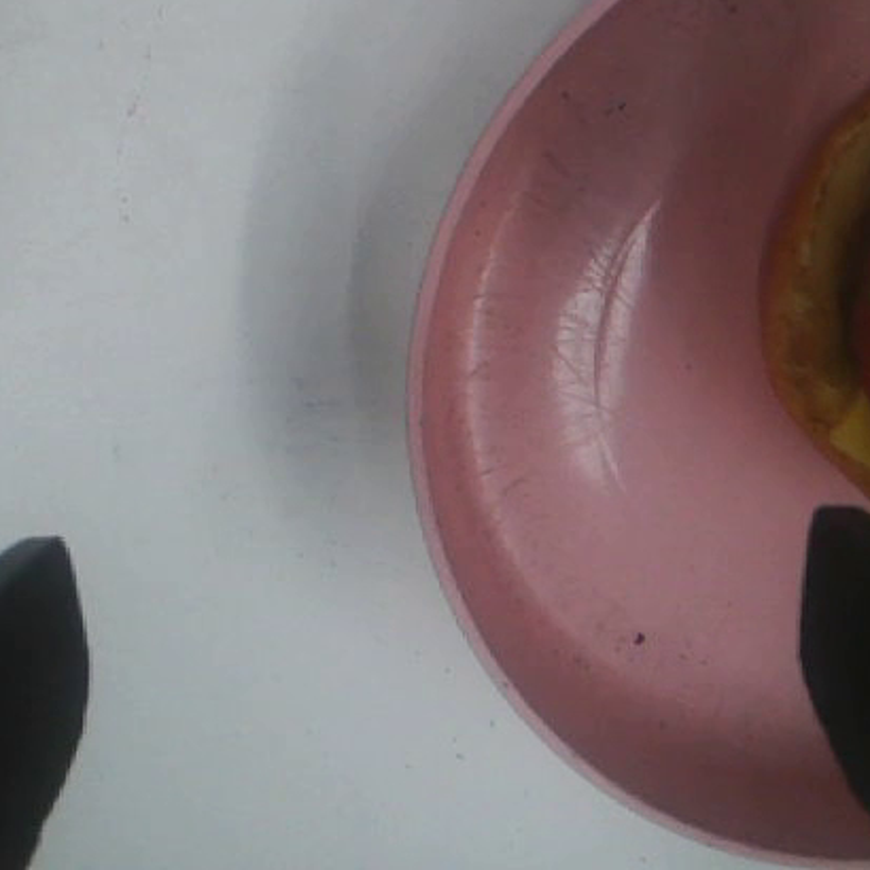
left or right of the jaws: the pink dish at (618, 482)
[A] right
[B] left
[A]
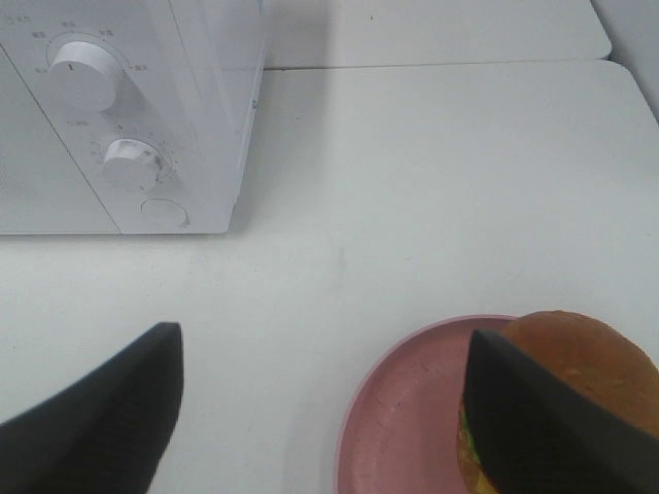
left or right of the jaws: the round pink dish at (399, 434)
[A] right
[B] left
[A]
